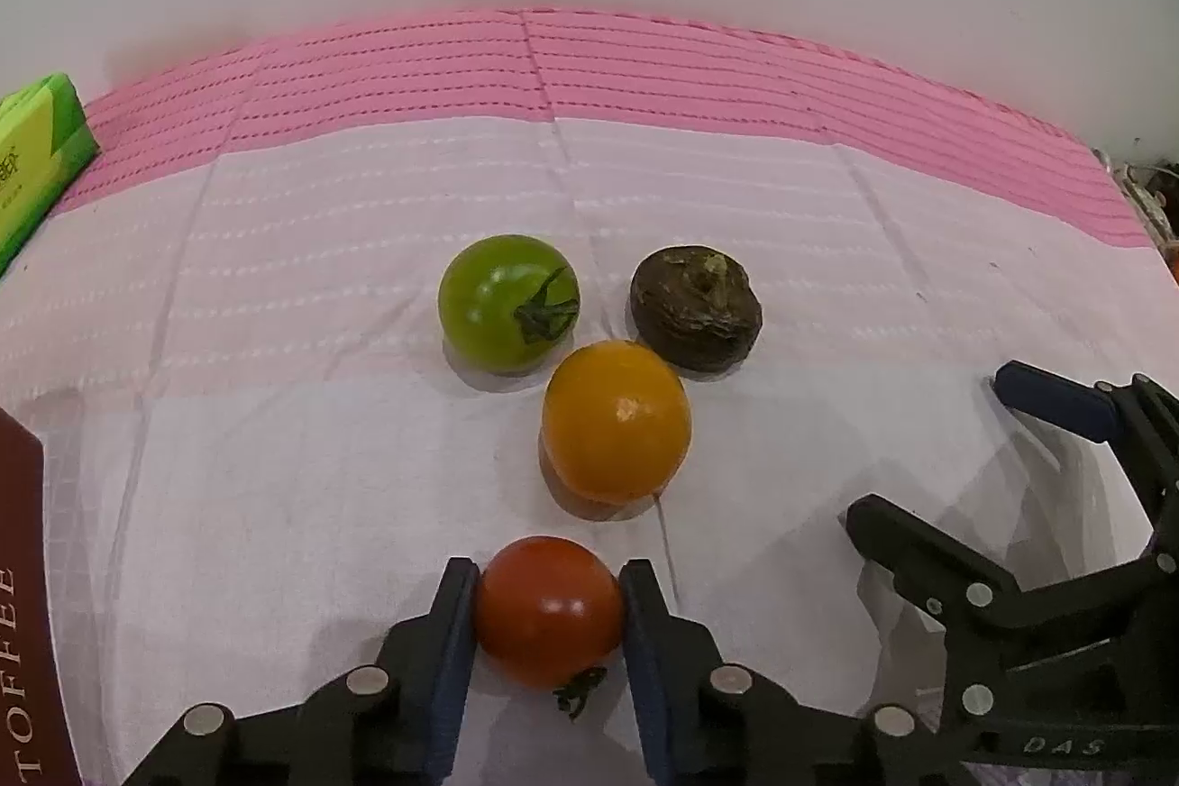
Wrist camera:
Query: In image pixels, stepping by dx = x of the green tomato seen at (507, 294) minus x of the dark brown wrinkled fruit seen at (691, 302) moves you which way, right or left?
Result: Left
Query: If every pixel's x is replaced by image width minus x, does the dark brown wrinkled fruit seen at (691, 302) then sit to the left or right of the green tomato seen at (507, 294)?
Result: Left
